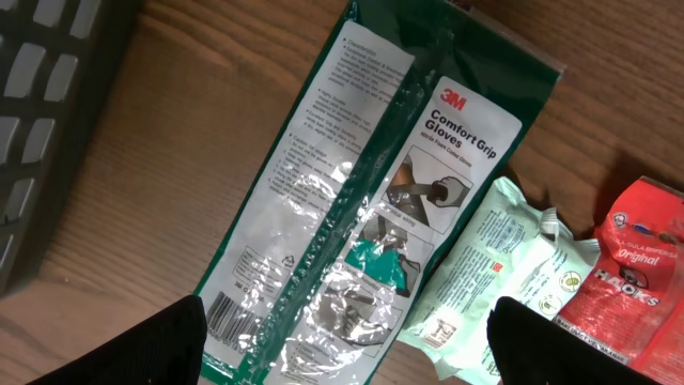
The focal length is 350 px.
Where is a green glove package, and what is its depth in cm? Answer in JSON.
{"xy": [423, 95], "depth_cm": 21.1}
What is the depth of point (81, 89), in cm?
20.3
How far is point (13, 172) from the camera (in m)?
0.19
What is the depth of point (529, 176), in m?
0.23
